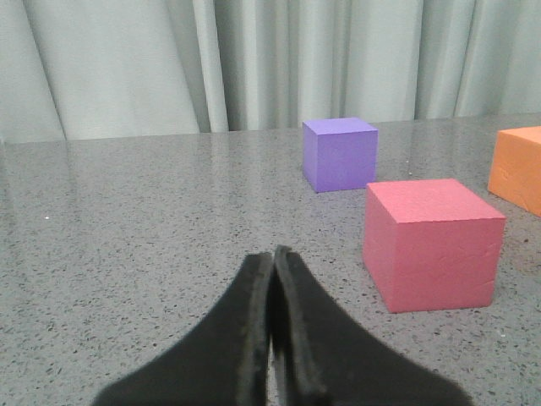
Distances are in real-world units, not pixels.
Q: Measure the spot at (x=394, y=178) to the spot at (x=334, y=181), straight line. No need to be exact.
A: ~76mm
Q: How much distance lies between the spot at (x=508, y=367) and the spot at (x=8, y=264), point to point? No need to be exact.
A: ~326mm
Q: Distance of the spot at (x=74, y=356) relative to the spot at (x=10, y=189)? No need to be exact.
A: ~299mm
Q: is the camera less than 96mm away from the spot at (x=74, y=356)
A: No
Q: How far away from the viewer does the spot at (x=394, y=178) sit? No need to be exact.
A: ~442mm
